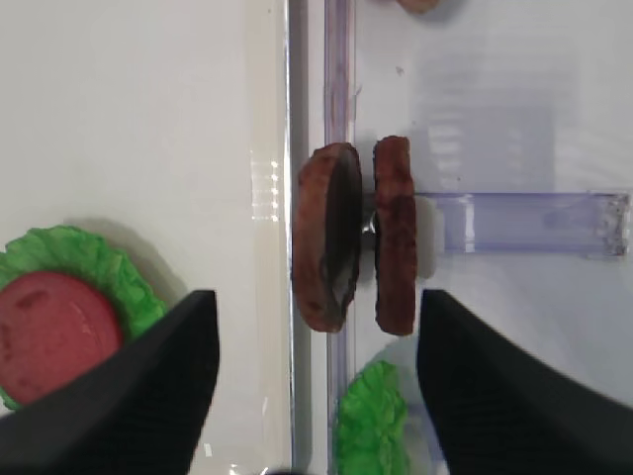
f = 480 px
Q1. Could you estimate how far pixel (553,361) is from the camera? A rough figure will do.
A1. about 28 centimetres

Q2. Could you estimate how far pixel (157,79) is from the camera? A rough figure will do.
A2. about 28 centimetres

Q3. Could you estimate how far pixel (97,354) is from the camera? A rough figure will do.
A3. about 27 centimetres

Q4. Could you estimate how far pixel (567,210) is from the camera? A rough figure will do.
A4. about 27 centimetres

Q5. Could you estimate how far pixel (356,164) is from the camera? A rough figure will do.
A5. about 25 centimetres

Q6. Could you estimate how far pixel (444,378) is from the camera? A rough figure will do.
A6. about 10 centimetres

